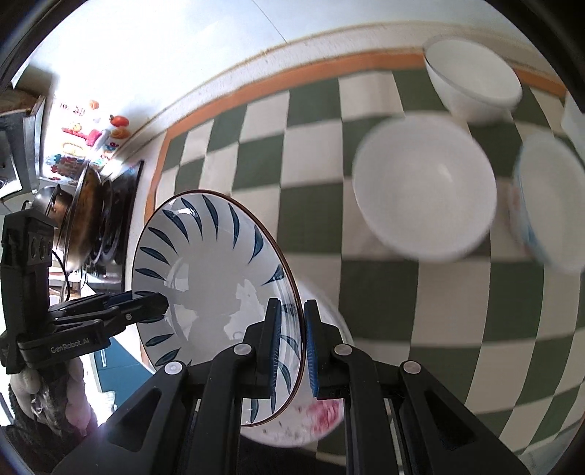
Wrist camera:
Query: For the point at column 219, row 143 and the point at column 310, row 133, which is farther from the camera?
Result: The point at column 219, row 143.
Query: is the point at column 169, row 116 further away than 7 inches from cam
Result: Yes.
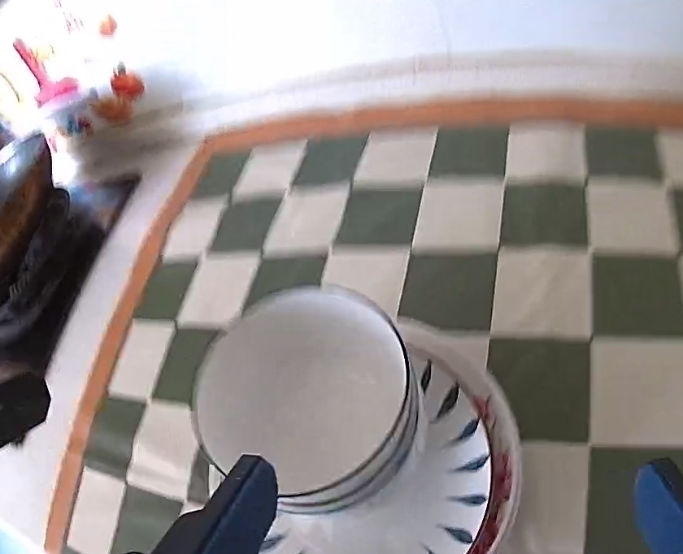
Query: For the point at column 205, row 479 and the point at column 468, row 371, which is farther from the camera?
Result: The point at column 205, row 479.
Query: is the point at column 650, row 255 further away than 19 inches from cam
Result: No.
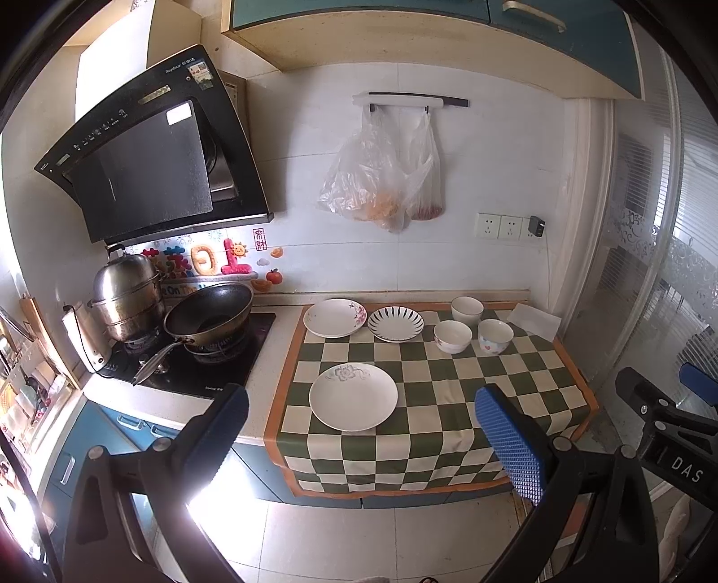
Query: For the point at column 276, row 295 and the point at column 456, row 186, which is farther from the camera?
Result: The point at column 276, row 295.
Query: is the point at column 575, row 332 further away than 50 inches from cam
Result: No.
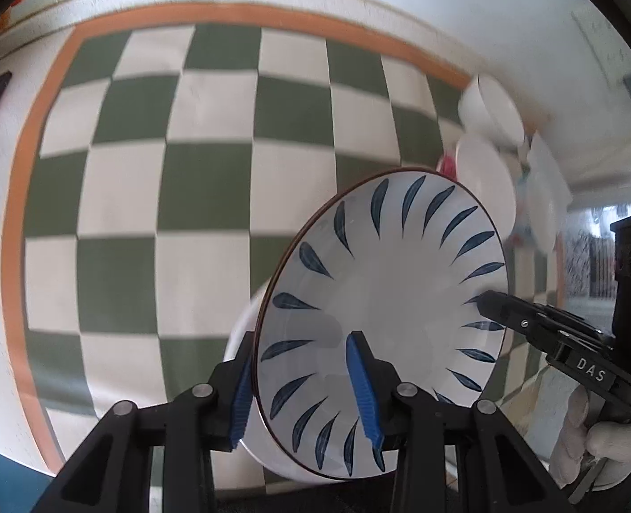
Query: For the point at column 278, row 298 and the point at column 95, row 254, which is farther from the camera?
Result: The point at column 95, row 254.
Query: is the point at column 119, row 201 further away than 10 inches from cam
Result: No.
